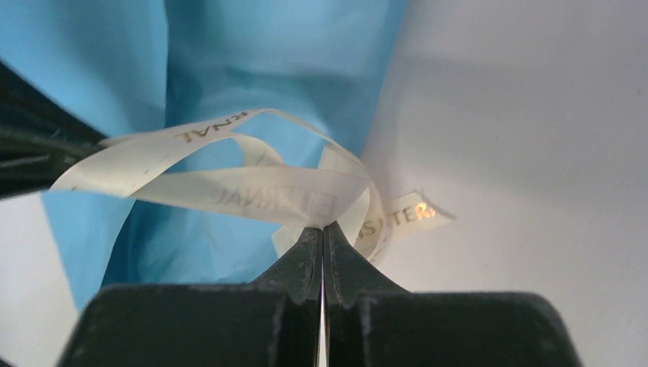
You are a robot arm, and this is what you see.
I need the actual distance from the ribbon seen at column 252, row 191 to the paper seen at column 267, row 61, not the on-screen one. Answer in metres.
about 0.122 m

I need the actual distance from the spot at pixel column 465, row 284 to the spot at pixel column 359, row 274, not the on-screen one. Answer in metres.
about 0.153 m

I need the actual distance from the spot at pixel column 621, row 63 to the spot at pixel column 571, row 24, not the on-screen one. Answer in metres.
about 0.033 m

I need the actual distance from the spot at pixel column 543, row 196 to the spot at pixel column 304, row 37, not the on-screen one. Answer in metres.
about 0.177 m

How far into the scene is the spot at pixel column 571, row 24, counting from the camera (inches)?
about 7.0 in

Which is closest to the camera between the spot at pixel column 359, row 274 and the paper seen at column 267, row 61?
the spot at pixel column 359, row 274

